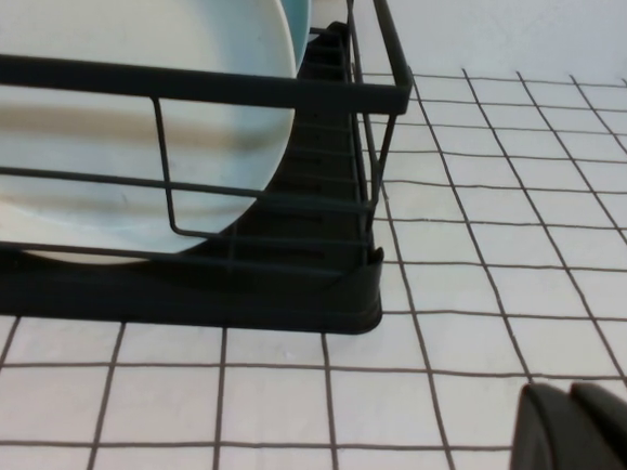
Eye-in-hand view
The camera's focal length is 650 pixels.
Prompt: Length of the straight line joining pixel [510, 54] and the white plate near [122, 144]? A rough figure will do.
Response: 408 mm

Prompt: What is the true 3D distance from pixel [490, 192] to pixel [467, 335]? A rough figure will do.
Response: 148 mm

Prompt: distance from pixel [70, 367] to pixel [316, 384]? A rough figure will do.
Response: 117 mm

